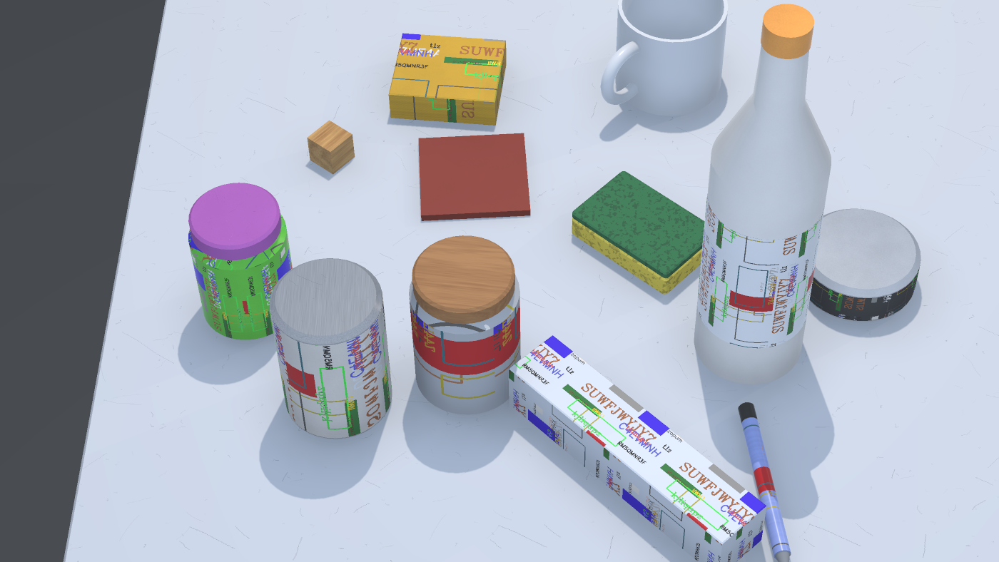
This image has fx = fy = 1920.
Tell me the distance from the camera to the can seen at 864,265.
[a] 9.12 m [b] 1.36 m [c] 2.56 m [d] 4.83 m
[b] 1.36 m
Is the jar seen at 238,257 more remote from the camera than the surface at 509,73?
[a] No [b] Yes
[a] No
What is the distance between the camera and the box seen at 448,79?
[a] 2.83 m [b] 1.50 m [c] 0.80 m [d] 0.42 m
[b] 1.50 m
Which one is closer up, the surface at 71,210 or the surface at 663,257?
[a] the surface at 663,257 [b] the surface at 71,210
[a] the surface at 663,257
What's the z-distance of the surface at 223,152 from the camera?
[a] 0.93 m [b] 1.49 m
[b] 1.49 m
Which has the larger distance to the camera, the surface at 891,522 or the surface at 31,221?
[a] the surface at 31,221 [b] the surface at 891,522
[a] the surface at 31,221
